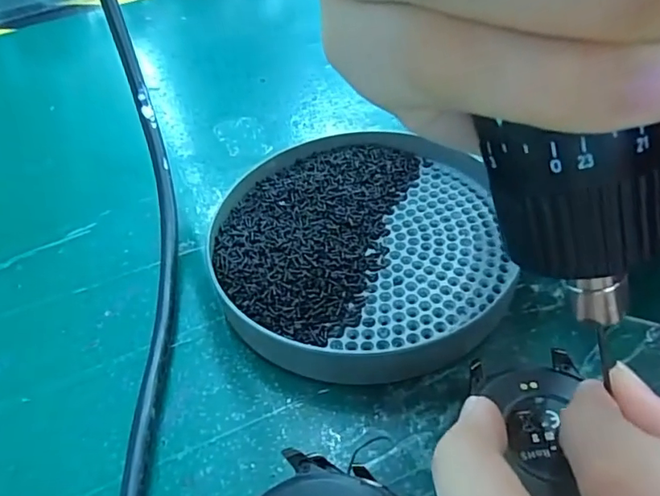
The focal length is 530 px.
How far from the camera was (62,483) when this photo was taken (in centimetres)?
15.6

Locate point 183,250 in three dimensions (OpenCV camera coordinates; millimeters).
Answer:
(-61, 1, 221)

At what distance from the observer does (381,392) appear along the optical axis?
0.17 meters

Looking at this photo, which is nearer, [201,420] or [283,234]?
[201,420]

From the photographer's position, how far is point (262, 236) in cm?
19.9

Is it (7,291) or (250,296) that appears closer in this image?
(250,296)

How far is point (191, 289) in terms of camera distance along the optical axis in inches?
8.07

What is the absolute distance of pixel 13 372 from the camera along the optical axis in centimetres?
18.5

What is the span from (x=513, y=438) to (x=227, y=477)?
0.267ft

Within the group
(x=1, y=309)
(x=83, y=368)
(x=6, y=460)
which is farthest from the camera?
(x=1, y=309)

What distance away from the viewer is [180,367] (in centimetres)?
18.1

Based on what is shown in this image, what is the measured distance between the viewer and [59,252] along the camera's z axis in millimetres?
227

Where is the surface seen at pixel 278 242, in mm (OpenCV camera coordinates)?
(-19, -2, 196)

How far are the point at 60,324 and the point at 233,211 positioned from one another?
3.05 inches

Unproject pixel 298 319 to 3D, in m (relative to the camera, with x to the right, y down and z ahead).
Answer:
(-0.011, 0.024, 0.176)

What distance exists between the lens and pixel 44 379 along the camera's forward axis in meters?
0.18

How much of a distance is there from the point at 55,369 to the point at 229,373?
0.205ft

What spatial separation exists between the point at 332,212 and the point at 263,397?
0.250 ft

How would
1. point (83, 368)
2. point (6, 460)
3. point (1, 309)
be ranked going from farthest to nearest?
point (1, 309) → point (83, 368) → point (6, 460)

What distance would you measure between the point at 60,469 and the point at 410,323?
0.12 metres

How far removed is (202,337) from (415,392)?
0.253 feet

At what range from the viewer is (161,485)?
15.3 centimetres

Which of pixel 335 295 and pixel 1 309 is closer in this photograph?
pixel 335 295
